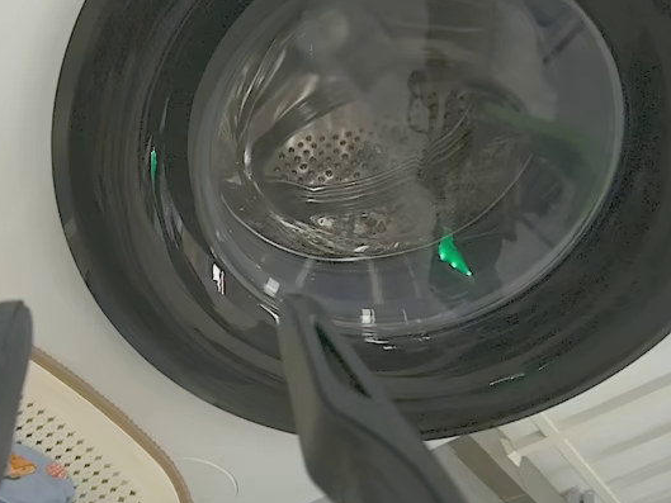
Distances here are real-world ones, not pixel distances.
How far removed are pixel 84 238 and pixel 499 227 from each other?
31.8 centimetres

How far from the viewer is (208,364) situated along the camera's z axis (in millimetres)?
508

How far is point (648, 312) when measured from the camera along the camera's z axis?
523 mm

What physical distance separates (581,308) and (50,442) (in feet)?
1.490

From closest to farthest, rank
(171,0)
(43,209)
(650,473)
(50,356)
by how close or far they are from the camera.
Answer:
(171,0) → (43,209) → (50,356) → (650,473)

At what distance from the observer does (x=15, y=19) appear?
0.361m

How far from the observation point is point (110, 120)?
384 millimetres

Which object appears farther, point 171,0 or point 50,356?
point 50,356

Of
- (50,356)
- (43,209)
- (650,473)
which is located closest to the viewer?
(43,209)

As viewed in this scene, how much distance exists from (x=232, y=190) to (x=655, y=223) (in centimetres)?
29.4

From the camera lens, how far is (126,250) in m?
0.441

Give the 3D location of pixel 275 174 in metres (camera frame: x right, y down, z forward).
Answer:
(-0.046, -0.059, 0.498)

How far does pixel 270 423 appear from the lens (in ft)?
1.805

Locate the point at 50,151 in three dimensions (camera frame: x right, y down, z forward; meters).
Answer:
(-0.199, -0.070, 0.415)

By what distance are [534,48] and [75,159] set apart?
314mm

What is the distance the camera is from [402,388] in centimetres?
55.1

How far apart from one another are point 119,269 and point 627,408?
182.2 centimetres

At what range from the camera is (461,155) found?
0.511 meters

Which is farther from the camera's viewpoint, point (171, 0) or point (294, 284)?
point (294, 284)

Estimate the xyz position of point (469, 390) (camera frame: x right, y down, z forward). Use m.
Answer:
(0.103, 0.111, 0.556)

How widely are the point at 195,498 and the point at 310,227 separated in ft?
1.151

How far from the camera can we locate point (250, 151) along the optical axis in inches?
18.93
